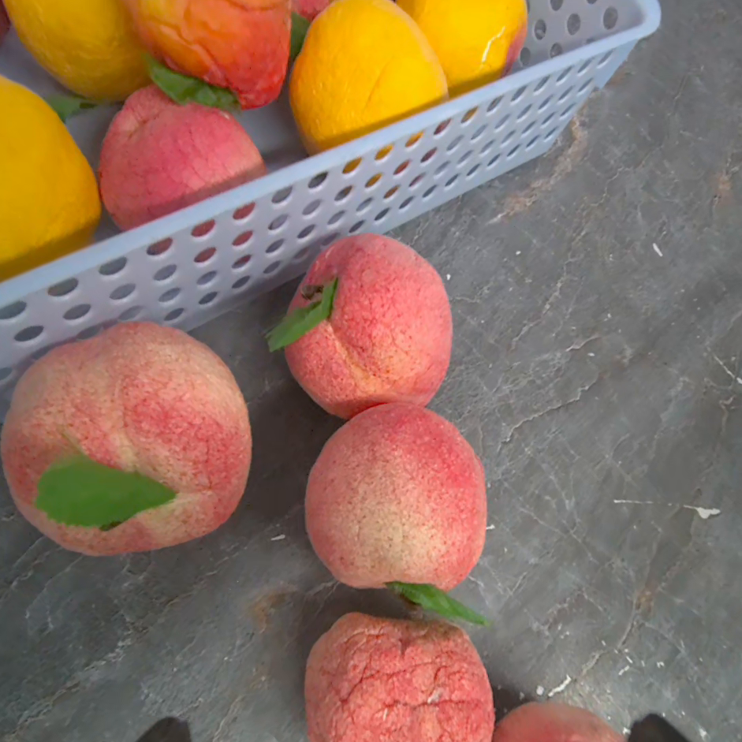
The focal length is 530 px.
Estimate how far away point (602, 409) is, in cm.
28.4
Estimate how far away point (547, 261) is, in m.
0.299
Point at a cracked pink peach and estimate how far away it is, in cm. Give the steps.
Location: (398, 706)
Edge pixels: (305, 703), (494, 718)
Span in pixels = sqrt((494 - 305)^2 + (718 - 703)^2) = 190 px
Physical span: about 6.6 cm
Distance = focal length * physical span / span in pixels = 530 * 6.6 / 190 = 18.4 cm
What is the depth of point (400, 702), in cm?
17.2
